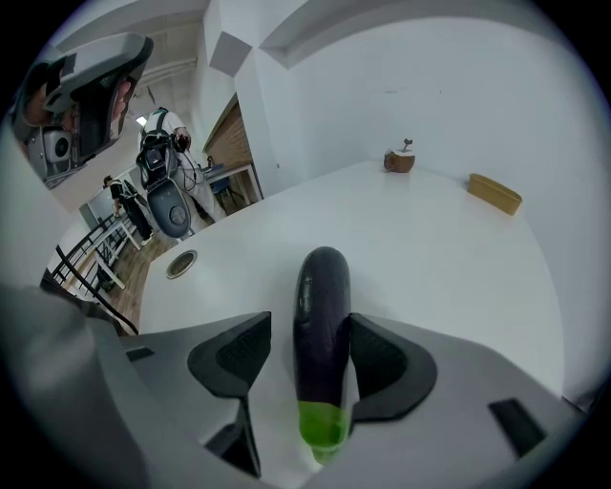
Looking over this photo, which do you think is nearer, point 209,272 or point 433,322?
point 433,322

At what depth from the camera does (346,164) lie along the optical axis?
0.70 meters

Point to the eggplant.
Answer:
(322,335)

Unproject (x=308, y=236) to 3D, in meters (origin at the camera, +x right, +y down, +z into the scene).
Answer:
(0.000, -0.010, 0.220)

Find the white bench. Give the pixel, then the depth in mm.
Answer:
(430, 249), 164 mm

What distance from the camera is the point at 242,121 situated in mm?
1378

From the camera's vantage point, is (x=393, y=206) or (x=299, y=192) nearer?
(x=393, y=206)

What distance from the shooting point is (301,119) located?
2.440 feet

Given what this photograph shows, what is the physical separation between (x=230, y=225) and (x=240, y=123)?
2030 mm

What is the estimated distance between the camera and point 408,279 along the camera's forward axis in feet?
0.46

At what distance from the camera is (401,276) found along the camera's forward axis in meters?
0.14

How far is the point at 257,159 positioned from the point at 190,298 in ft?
3.91

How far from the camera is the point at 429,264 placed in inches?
5.81

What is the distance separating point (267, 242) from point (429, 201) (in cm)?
34.3

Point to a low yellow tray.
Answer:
(495, 194)

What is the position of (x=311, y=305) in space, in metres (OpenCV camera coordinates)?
(0.002, 0.045, 0.100)

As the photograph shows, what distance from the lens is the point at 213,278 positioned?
17.6 cm

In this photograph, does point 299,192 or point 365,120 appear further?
point 365,120

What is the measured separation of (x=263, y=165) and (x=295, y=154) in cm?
27.7

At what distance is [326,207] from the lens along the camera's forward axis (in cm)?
28.2
